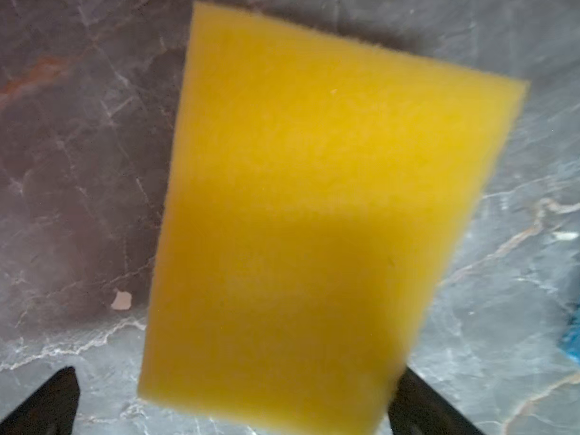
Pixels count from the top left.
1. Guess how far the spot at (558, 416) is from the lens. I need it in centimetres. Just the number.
14.7
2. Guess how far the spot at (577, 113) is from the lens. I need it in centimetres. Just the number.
10.9
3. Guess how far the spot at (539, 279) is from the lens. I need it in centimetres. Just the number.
12.5
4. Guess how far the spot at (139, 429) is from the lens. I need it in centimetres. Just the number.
12.9
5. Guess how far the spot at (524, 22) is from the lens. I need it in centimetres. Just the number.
9.9
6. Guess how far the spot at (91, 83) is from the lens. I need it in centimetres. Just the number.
8.7
